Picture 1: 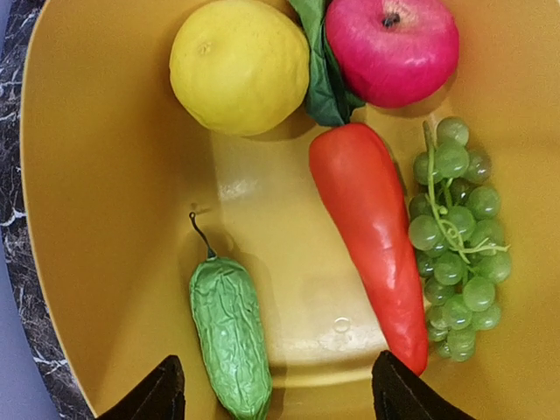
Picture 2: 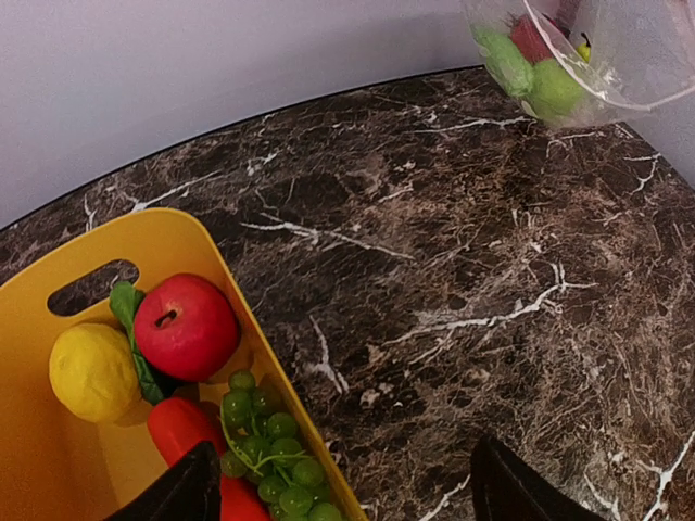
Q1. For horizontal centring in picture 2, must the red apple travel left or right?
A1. Right

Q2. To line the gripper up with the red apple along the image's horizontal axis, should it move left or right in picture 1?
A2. Right

